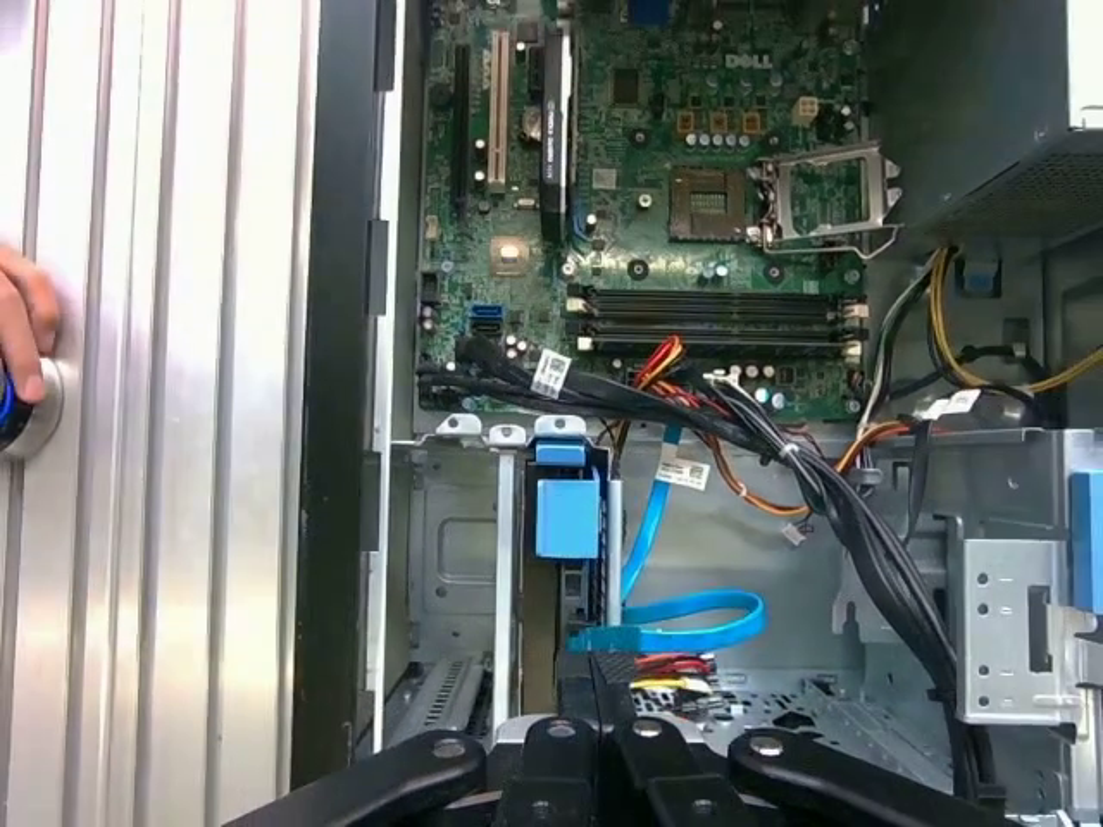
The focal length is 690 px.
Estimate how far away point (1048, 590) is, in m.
0.225
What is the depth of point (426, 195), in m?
0.382
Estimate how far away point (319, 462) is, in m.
0.215
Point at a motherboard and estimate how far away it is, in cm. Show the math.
Pixel: (604, 133)
Endpoints: (424, 198), (863, 214)
Apparent size = sqrt((863 - 424)**2 + (214 - 198)**2) = 439 px
True size ~ 24.1 cm
Depth = focal length * true size / apparent size = 690 * 24.1 / 439 = 37.9 cm
